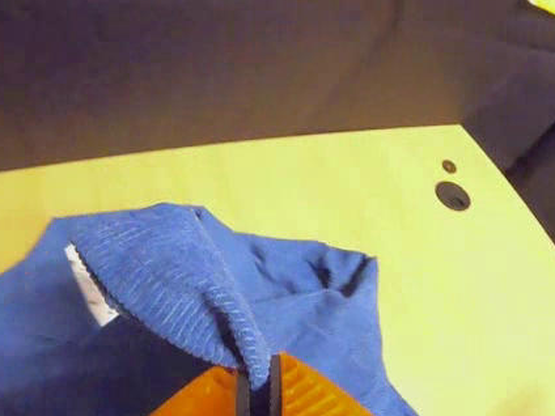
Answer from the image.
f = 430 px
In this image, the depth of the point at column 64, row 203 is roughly 34.0 cm.
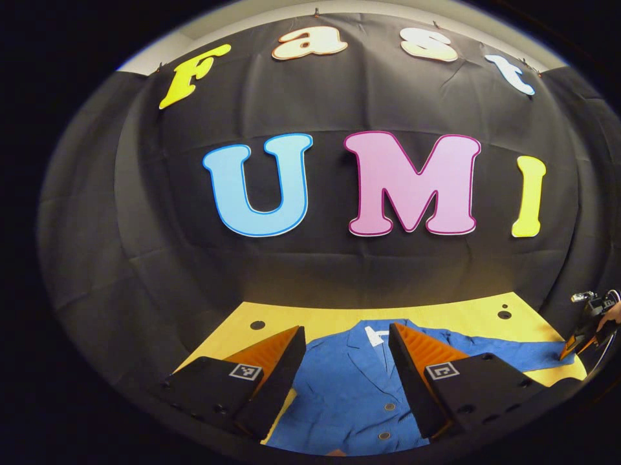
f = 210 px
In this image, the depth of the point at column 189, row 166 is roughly 57.7 cm.
